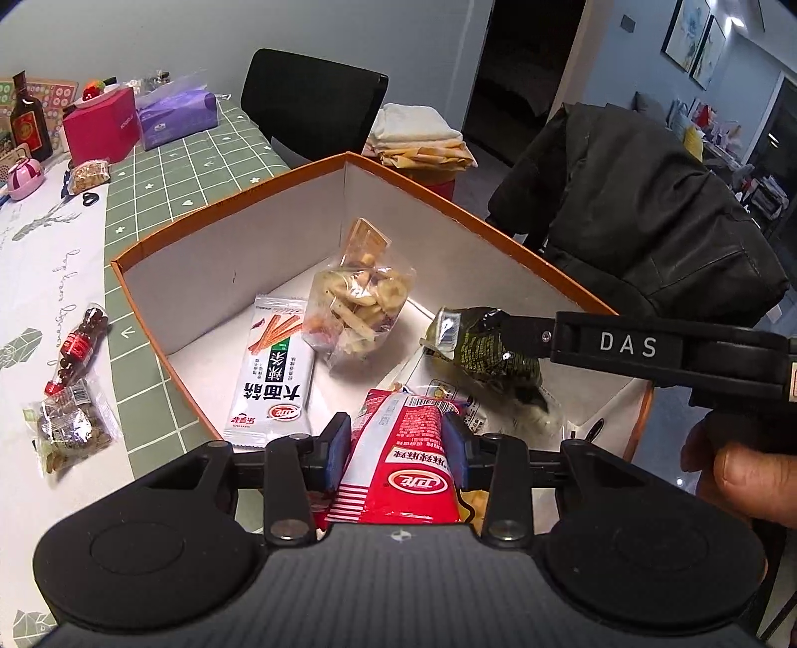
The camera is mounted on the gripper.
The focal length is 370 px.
Planning a pinch grasp: is the snack bag at (x=355, y=302) narrower than the 9 centimeters finger gap?
a. No b. Yes
Answer:
b
Seen from the camera, which is farther off, the pink box at (x=114, y=120) or the snack bag at (x=355, y=302)?
a. the pink box b. the snack bag
Answer:
a
Quick question, how long is the snack bag at (x=355, y=302)?
a. 4.8 centimeters b. 9.5 centimeters c. 18.8 centimeters
Answer:
b
The white stick-snack packet at (x=272, y=388) or the red snack packet at (x=405, y=430): which one is farther away from the camera?
a. the red snack packet b. the white stick-snack packet
Answer:
b
